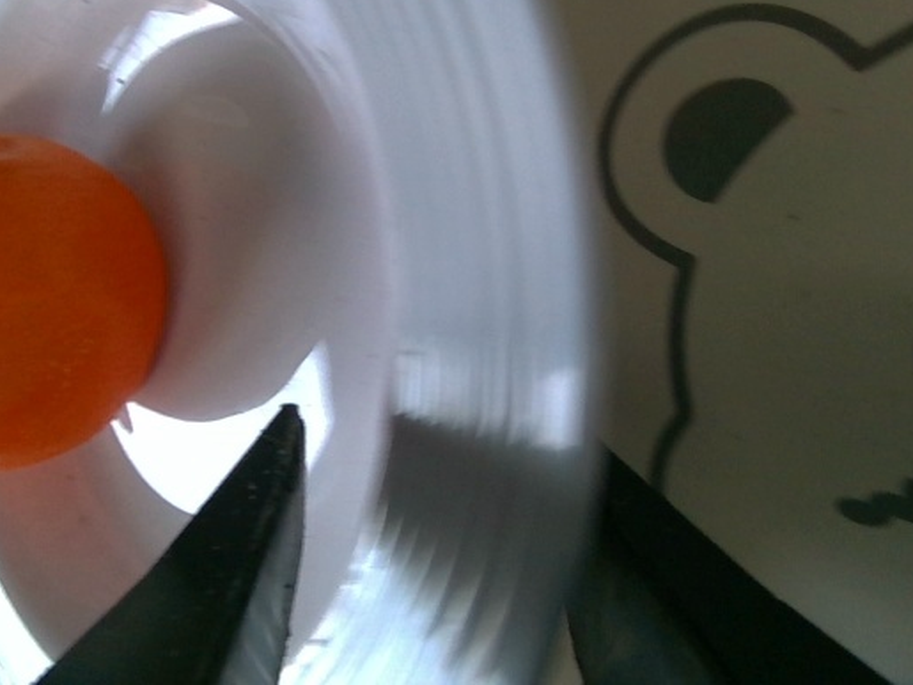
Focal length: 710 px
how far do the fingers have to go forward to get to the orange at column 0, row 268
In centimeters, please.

3.6

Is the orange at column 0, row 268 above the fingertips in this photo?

yes

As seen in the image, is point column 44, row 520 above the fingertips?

no

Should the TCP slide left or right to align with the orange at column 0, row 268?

left

